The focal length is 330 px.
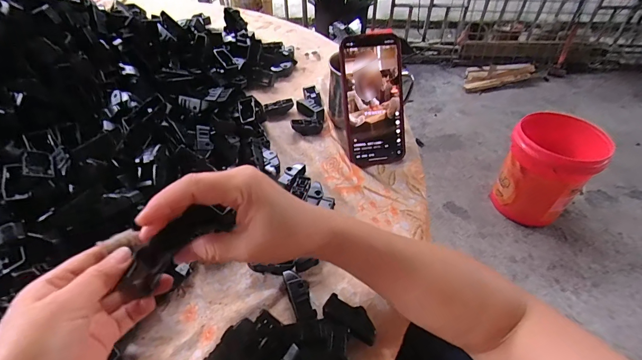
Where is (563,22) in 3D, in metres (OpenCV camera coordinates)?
(0.789, -0.512, 1.083)

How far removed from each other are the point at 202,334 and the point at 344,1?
1586mm

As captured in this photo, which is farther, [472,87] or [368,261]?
[472,87]

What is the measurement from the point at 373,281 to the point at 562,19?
1242 millimetres

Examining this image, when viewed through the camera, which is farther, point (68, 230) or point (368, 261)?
point (68, 230)

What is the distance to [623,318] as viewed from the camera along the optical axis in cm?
106.6

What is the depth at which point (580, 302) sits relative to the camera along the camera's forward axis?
3.542 feet

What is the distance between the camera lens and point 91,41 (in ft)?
1.484

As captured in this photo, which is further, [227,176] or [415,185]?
[415,185]

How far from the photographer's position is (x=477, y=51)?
140.2cm

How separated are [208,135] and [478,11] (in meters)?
1.359

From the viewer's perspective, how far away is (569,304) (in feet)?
3.591

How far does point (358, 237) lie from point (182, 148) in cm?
21.4

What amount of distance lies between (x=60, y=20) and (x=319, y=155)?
36.5 centimetres

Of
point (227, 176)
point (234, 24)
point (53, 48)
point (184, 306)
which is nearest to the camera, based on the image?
point (227, 176)

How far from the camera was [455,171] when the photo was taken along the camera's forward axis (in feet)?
4.322

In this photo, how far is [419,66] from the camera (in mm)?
1576

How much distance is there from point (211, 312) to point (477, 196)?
3.942 feet

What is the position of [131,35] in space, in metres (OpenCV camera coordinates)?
(-0.279, -0.214, 0.491)

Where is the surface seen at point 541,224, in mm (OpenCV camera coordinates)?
(783, 157, 1180)

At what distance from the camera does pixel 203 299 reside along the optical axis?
31.4 centimetres

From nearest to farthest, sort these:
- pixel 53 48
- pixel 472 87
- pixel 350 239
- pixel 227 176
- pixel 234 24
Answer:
pixel 227 176, pixel 350 239, pixel 53 48, pixel 234 24, pixel 472 87

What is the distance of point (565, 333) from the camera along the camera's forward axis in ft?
0.896
